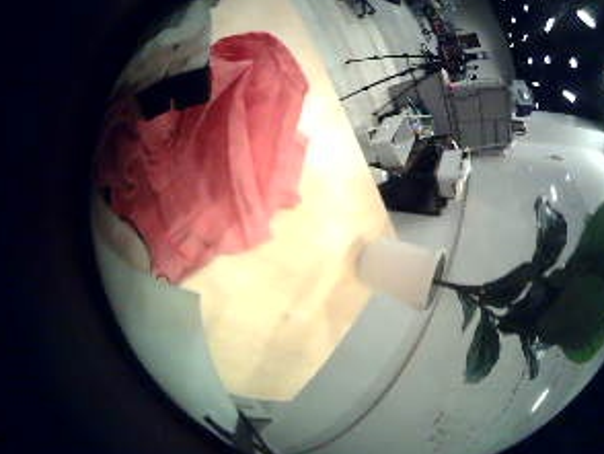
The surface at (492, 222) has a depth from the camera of 50.8 cm.
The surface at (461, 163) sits 61.2 cm from the camera.
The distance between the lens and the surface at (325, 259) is 37.4 cm.
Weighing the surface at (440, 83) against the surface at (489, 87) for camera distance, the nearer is the surface at (489, 87).
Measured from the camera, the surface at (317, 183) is 32.2 cm away.
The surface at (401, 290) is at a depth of 30.0 cm.
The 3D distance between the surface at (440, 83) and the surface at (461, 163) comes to 111.0 cm.
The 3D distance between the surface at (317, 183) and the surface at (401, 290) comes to 31.2 cm.
